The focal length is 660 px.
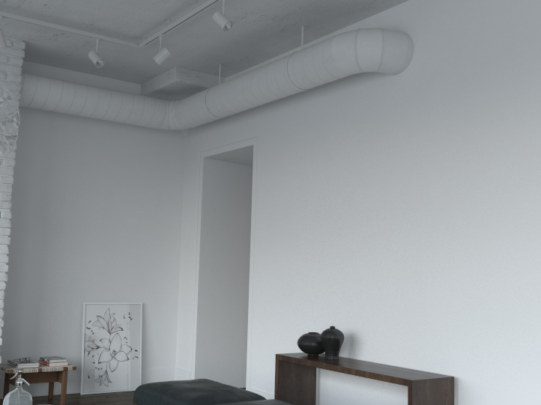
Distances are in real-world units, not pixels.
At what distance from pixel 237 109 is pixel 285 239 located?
1.27m

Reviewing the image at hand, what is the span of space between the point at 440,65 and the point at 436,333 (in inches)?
70.7

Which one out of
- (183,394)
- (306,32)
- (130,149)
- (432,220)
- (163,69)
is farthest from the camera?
(130,149)

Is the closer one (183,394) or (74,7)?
(183,394)

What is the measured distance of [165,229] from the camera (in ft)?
23.6

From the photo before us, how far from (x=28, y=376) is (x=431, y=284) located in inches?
144

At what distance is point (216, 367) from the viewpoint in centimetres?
699

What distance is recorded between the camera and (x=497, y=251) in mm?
4067

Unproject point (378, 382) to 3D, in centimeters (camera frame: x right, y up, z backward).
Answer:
(76, -128, -476)

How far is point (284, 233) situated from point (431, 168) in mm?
1672

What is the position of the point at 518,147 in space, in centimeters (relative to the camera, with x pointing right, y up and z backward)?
(148, 33, -401)

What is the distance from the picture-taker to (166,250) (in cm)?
719

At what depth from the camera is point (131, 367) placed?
22.2 feet

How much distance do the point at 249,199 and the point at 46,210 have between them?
2.18 m

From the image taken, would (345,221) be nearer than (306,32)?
Yes

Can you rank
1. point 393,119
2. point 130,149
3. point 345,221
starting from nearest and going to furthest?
point 393,119 < point 345,221 < point 130,149

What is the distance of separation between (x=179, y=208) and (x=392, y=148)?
3.15 m

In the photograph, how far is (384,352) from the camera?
474 cm

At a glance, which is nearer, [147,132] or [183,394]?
[183,394]

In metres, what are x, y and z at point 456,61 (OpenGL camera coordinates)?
(1.23, 0.93, -4.44)

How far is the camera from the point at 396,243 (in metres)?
4.73

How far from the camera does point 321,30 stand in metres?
5.46

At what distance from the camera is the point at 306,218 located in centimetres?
558
